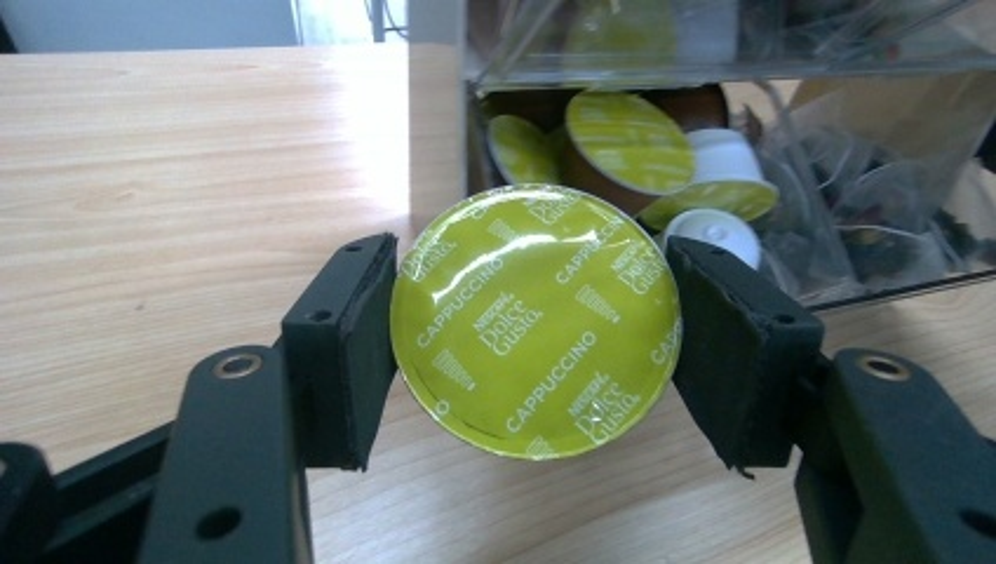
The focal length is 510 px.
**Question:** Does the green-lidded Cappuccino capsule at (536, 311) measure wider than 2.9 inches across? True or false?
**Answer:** false

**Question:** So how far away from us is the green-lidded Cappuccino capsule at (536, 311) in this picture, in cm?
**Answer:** Somewhere near 8.4 centimetres.

